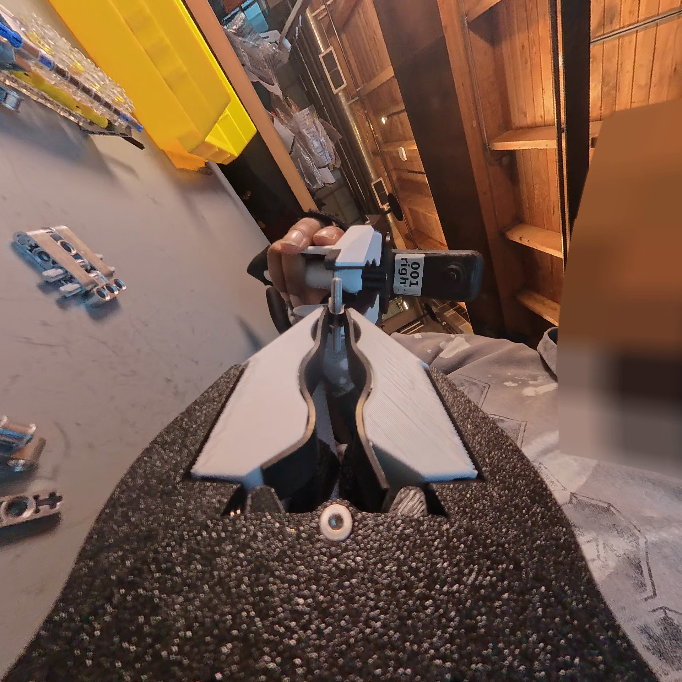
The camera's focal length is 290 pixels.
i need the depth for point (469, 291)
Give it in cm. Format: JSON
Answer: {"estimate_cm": 25.4}
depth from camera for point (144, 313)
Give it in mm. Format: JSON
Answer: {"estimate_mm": 173}
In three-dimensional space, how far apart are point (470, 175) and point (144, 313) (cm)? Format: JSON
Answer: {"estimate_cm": 450.7}
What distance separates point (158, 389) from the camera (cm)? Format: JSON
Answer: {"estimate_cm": 15.3}
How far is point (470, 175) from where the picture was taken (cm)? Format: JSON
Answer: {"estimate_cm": 371.3}
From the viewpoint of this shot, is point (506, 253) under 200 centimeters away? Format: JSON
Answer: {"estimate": false}
